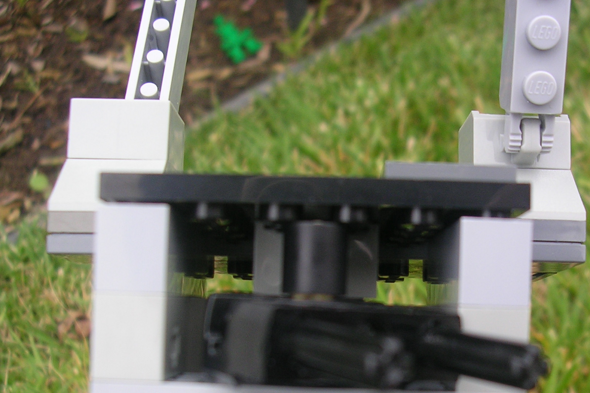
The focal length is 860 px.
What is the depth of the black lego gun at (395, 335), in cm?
10.2
